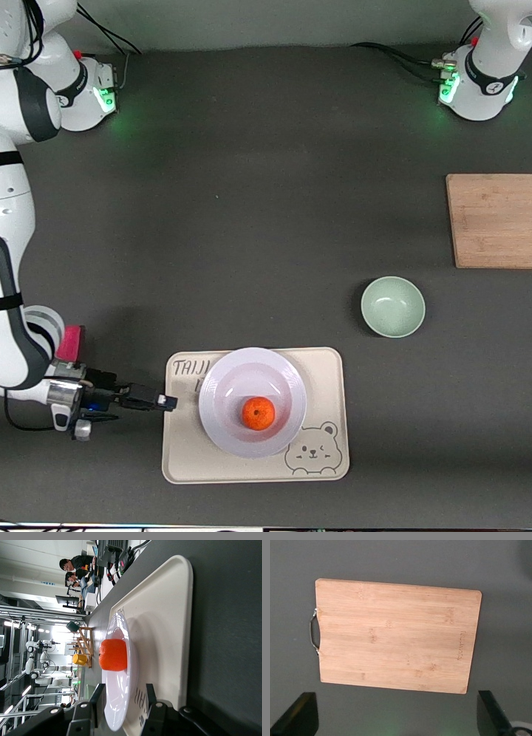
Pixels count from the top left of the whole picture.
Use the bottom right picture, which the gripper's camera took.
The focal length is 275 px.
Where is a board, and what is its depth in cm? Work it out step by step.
Pixel: (398, 635)
Edge pixels: (319, 630), (474, 642)
Apparent size = √((474 - 319)² + (642 - 630)²) = 155 px
Actual size ≈ 32.7 cm
Distance from the camera = focal length × actual size / apparent size = 275 × 32.7 / 155 = 58.0 cm
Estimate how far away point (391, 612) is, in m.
0.557
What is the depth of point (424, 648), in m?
0.580
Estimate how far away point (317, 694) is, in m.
0.640
